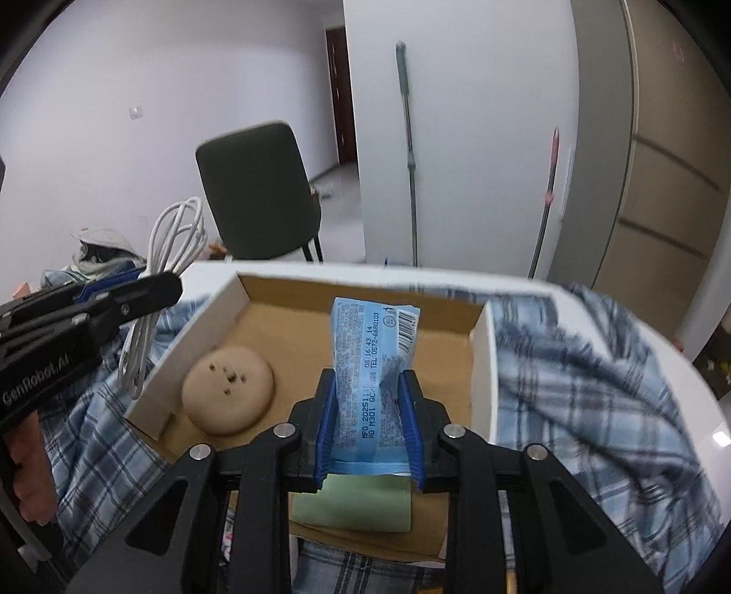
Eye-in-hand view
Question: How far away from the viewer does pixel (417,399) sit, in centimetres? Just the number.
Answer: 9.6

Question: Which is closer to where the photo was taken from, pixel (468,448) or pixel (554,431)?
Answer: pixel (468,448)

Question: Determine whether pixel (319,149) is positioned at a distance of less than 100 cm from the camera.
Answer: no

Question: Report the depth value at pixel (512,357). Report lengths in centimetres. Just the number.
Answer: 20.8

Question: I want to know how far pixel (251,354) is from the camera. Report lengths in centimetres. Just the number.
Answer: 21.6

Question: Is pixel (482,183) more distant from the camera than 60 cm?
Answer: yes

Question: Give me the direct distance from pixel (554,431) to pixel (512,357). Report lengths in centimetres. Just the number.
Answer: 7.3

